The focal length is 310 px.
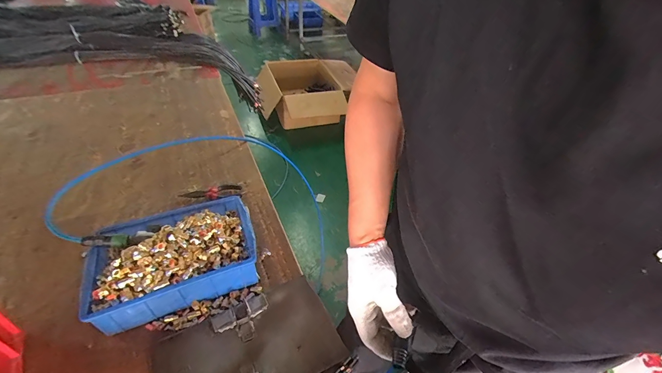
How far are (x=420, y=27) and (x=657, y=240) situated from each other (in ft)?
0.725

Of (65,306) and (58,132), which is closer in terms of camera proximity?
(65,306)

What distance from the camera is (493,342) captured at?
36.3cm

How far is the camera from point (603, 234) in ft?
0.660

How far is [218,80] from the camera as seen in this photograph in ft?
4.599

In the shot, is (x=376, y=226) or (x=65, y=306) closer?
(x=376, y=226)

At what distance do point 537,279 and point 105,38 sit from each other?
2.261 metres

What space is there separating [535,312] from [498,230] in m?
0.076

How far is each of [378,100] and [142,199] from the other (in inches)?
28.49

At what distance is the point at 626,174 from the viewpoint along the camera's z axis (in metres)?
0.180

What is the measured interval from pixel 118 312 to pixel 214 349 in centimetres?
17.1

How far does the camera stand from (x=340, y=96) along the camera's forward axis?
8.042 ft

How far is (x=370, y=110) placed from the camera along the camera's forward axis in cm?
44.5

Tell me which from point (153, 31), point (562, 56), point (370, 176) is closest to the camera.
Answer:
point (562, 56)

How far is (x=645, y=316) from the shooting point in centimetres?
19.6

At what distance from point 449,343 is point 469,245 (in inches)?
8.69

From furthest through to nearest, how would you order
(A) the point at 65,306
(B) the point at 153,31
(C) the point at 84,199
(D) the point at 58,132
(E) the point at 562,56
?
(B) the point at 153,31 > (D) the point at 58,132 > (C) the point at 84,199 > (A) the point at 65,306 > (E) the point at 562,56

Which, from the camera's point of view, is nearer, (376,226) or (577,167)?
(577,167)

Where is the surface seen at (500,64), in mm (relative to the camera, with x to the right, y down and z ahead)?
(123, -89, 227)

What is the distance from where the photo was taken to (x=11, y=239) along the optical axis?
0.740 meters

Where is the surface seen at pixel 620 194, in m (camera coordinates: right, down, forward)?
(0.171, 0.005, 0.185)

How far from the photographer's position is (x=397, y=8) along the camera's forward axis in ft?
0.938

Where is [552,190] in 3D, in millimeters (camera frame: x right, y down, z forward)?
(155, 3, 220)
